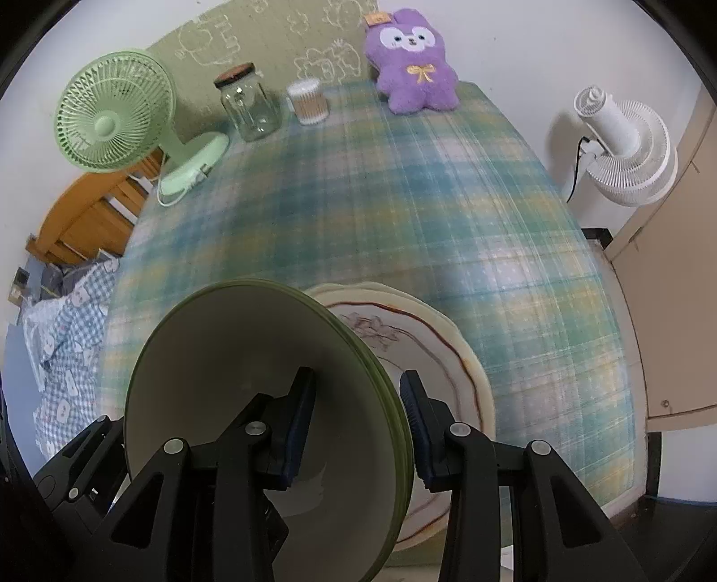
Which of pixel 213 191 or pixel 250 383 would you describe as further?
pixel 213 191

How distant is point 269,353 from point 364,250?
18.0cm

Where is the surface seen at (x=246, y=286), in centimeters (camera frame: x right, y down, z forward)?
(-4.3, -0.8, 10.1)

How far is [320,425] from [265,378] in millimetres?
36

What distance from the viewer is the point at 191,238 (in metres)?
0.340

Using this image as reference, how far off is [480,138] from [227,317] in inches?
15.86

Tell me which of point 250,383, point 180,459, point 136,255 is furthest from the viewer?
point 136,255

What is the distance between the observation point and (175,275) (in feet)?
1.048

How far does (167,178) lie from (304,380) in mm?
533

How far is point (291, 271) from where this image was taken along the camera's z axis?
0.283 meters

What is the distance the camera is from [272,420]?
8.2cm

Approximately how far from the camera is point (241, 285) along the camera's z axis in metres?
0.101

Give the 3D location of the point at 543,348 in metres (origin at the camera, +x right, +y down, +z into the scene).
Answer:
(0.171, 0.038, 0.210)

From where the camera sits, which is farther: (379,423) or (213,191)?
(213,191)

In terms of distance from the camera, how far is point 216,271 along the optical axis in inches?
12.00

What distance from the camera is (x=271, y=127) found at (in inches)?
15.49

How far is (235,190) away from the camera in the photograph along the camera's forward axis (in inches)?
14.14
